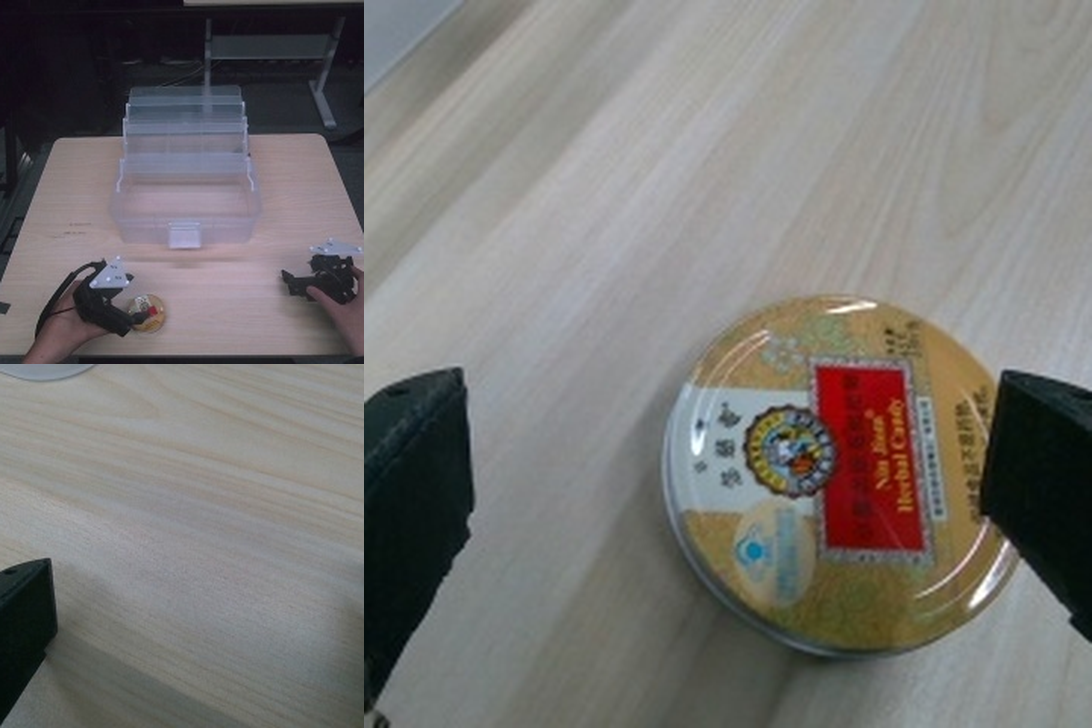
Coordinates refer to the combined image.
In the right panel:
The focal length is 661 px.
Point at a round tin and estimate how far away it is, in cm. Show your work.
Location: (838, 486)
Edge pixels: (809, 297), (856, 652)
Apparent size = √((856 - 809)² + (652 - 297)²) = 358 px
True size ≈ 6.9 cm
Depth = focal length × true size / apparent size = 661 × 6.9 / 358 = 12.7 cm
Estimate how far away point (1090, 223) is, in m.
0.180
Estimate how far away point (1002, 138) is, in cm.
19.2
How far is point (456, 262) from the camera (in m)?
0.169
